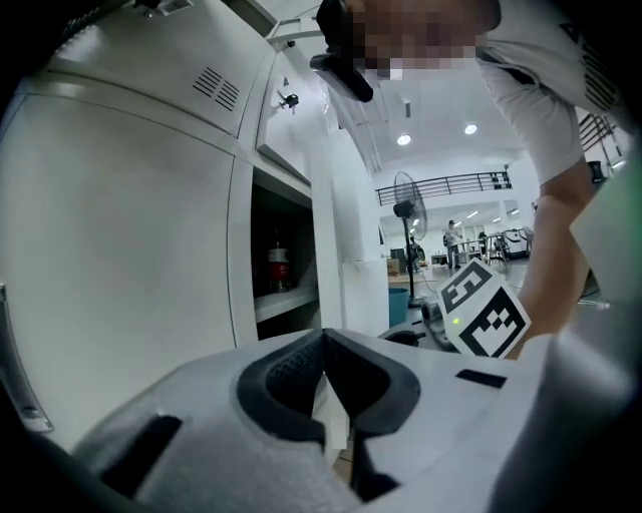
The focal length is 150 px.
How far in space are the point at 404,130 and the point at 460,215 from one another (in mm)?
4204

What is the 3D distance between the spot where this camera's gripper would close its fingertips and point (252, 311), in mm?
111

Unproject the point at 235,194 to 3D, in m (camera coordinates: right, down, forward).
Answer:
(-0.102, -0.072, 0.157)

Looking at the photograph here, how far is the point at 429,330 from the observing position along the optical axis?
0.14m

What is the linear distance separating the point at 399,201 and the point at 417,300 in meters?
1.09

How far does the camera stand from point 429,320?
140 millimetres

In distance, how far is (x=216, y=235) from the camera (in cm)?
13.7

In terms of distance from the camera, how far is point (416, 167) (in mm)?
5165

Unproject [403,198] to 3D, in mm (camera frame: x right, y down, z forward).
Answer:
(928, -640, 1532)

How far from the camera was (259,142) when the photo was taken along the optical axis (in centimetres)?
18.3

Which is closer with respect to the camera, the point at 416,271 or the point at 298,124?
the point at 298,124

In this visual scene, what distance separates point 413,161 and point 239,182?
24.524 feet

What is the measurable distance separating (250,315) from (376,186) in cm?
709.3

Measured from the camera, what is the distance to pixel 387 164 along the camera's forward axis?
5.73m

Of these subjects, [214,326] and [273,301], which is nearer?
[214,326]

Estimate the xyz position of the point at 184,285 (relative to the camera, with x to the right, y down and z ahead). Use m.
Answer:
(-0.123, 0.027, 0.106)

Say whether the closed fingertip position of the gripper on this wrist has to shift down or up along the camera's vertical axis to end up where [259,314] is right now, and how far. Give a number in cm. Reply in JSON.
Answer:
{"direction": "down", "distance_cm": 4.3}

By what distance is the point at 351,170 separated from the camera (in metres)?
0.45

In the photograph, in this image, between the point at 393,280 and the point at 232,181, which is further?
the point at 393,280

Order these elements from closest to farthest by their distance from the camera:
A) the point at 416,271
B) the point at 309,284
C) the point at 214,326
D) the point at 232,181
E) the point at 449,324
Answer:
the point at 449,324, the point at 214,326, the point at 232,181, the point at 309,284, the point at 416,271

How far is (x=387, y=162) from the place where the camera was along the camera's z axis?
5.76 meters

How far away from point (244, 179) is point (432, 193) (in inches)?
278.76

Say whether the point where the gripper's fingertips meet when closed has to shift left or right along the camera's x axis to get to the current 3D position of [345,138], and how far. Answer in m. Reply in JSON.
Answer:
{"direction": "right", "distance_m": 0.078}

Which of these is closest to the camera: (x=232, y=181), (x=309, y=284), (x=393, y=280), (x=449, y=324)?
(x=449, y=324)

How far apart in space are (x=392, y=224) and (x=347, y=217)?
6760mm

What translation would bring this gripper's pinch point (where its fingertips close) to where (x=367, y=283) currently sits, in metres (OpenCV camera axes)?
(0.122, 0.026, 0.305)

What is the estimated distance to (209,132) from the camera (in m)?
0.12
